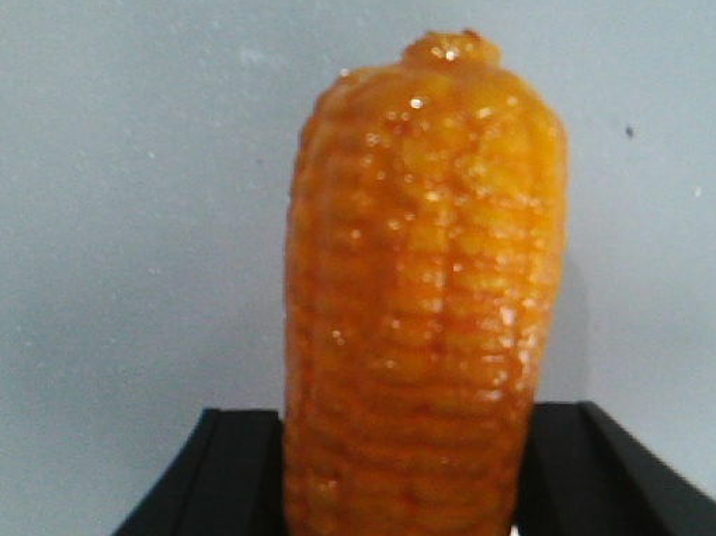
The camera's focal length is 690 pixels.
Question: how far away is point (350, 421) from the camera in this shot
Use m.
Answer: 0.09

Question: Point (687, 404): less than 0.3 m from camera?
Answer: yep

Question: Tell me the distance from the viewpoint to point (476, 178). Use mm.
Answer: 87

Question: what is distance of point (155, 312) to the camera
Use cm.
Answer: 15

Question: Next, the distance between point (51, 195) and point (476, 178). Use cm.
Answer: 10

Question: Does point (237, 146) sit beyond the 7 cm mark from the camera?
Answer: yep

